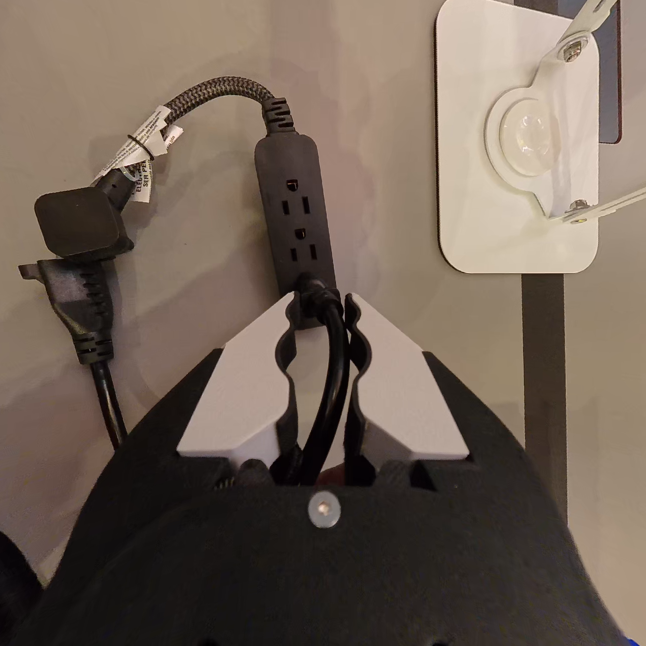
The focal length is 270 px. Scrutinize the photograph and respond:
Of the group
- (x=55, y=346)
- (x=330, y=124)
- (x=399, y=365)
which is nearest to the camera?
(x=399, y=365)

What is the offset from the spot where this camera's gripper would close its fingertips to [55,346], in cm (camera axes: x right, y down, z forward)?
(-17.4, 3.0, 2.4)

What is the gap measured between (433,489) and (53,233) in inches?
7.92

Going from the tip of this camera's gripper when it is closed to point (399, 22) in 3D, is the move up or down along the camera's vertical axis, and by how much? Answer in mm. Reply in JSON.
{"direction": "up", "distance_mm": 226}

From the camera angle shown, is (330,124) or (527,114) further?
(527,114)

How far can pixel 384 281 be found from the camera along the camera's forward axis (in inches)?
8.67

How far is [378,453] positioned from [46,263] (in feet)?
0.642

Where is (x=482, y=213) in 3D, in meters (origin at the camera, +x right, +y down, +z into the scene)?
(0.137, -0.094, 0.232)

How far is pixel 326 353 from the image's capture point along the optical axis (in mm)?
212

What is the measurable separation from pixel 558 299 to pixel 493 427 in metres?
0.261

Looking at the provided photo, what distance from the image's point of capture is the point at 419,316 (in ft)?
0.746

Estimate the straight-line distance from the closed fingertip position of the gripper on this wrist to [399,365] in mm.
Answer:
75

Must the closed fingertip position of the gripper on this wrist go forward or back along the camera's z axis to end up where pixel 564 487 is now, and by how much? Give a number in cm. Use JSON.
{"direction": "forward", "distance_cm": 10.9}

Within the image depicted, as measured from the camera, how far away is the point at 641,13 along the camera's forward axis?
266 mm

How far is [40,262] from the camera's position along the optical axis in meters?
0.148

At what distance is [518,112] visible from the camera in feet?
0.745

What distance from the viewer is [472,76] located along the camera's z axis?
0.227 metres

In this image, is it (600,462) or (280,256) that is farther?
(600,462)

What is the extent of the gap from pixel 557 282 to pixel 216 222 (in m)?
0.305

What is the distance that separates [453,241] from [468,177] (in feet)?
0.183

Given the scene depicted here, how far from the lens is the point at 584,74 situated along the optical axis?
24.7 cm

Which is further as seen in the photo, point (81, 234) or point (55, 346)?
point (55, 346)

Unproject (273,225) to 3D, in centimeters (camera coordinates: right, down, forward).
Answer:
(-3.1, -6.0, 16.7)

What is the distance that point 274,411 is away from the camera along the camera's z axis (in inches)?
2.85

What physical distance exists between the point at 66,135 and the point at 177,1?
0.390 ft

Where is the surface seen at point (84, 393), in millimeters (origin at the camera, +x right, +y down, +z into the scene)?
(-159, 47, 180)

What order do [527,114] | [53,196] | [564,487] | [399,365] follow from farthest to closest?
[564,487], [527,114], [53,196], [399,365]
